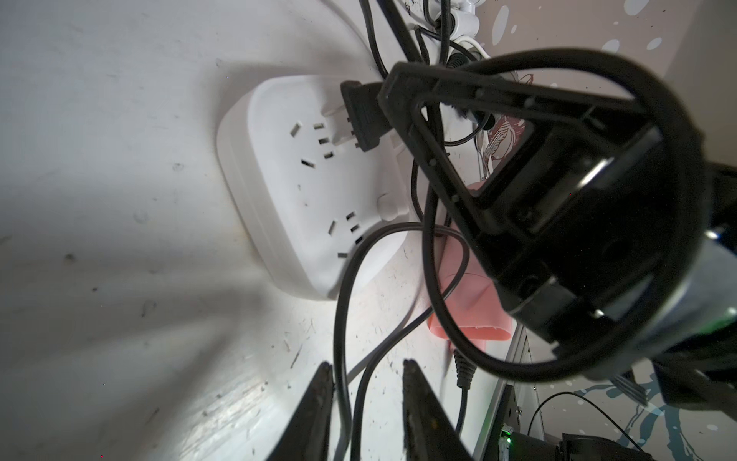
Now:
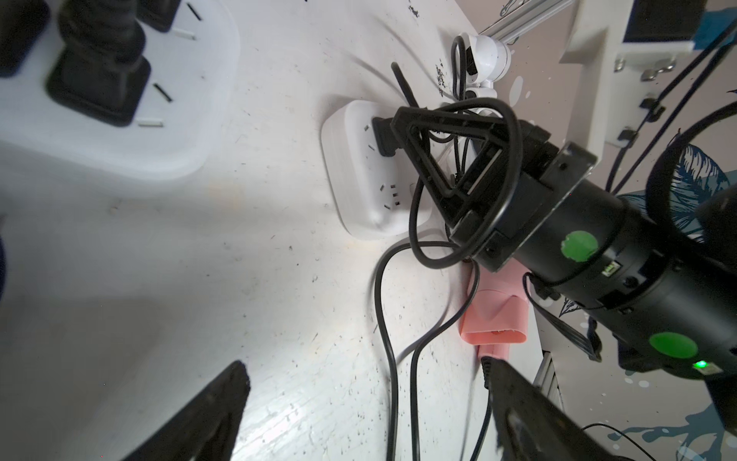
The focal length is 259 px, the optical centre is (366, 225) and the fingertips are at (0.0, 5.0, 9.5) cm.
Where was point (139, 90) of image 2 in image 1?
out of view
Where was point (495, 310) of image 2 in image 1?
[473, 298]
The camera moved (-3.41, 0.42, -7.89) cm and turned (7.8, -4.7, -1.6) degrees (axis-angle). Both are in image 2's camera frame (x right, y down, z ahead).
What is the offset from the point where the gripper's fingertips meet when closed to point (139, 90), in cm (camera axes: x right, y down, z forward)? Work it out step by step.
Same point in image 1: out of view, so can't triangulate
Estimated depth ≈ 9.0 cm
Right of the camera ≈ -8.0 cm
Down from the camera ≈ -4.4 cm
Offset = (right, down, depth) - fingertips = (-8.0, -4.4, 9.0) - (0.0, 5.0, 9.5) = (-8.0, -9.4, -0.5) cm
Would the fingertips close on that exact spot? no
